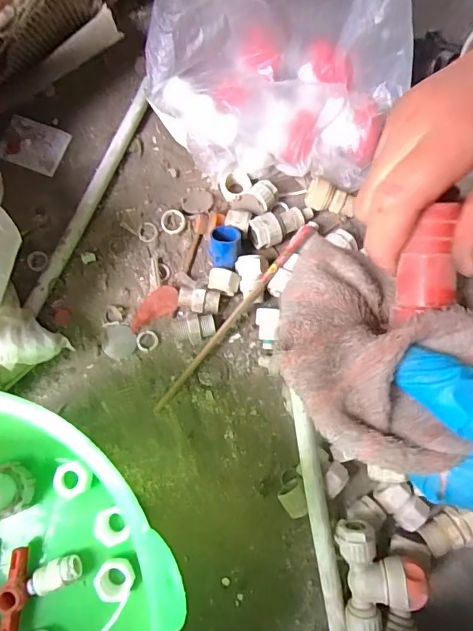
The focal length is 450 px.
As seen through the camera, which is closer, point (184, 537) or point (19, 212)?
point (184, 537)

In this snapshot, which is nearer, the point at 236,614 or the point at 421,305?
the point at 421,305

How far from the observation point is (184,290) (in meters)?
0.431

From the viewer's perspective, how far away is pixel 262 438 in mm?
423

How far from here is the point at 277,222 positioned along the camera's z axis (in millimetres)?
436

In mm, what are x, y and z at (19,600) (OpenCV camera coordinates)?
(-180, 236, 370)

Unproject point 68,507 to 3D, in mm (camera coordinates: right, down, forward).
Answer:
(-157, 179, 417)

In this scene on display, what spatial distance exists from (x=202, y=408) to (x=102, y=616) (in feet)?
0.643

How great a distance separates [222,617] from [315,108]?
19.14 inches

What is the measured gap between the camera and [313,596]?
39.4 cm

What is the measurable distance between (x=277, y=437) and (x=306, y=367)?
25.0 centimetres

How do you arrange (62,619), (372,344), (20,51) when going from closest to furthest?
(372,344) → (62,619) → (20,51)

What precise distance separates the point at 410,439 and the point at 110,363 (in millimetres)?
320

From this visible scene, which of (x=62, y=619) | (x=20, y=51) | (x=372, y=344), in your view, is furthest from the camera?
(x=20, y=51)

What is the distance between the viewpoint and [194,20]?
39.7 cm

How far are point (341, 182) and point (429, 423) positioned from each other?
1.087 ft

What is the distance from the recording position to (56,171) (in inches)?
19.00

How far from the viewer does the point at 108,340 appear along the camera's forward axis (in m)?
0.438

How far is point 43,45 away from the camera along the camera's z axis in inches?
18.08

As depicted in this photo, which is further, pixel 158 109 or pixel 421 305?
pixel 158 109

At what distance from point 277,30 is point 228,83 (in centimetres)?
6.1

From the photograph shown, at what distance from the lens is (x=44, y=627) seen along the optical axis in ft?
1.261

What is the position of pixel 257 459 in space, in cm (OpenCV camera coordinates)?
(2.0, 13.5, 41.8)
